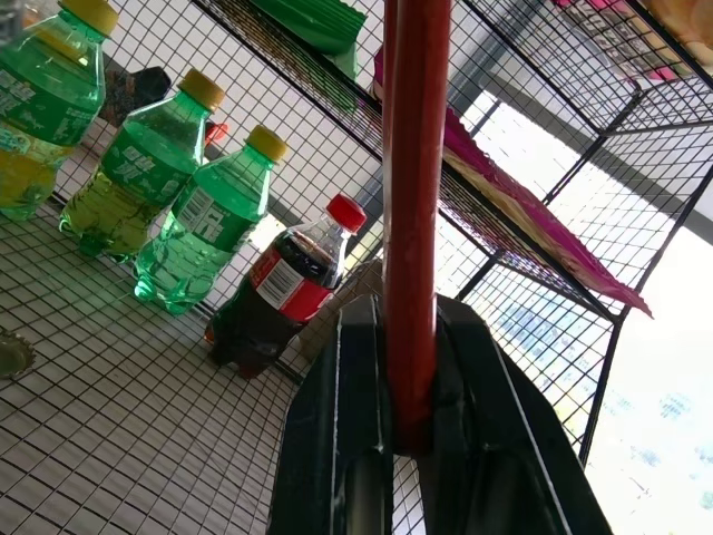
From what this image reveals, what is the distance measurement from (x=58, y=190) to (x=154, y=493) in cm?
28.1

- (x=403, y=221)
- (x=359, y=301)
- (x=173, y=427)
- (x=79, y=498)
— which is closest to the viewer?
(x=403, y=221)

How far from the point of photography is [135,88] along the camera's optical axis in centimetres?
48.3

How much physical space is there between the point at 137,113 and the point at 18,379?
0.199 m

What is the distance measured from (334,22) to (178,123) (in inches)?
7.42

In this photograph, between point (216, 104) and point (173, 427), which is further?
point (216, 104)

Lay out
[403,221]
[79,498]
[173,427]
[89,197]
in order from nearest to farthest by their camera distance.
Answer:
1. [403,221]
2. [79,498]
3. [173,427]
4. [89,197]

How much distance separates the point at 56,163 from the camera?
28.7cm

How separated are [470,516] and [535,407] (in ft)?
0.060

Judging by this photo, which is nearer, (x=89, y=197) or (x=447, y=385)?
(x=447, y=385)

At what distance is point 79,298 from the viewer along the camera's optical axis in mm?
278

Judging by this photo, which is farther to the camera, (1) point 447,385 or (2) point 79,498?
(2) point 79,498

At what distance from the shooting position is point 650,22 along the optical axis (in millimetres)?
218

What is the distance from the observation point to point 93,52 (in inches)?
11.03

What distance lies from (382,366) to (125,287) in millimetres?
303

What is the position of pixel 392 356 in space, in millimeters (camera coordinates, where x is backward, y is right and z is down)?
(-67, 6, 14)

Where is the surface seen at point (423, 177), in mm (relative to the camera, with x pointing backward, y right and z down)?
(-62, 10, -13)

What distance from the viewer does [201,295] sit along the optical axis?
339mm

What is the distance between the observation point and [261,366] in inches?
12.74

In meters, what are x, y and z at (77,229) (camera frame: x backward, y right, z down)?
(-0.316, -0.198, -0.028)

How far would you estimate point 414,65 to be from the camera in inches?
2.39

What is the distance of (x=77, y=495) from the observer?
17.6 centimetres
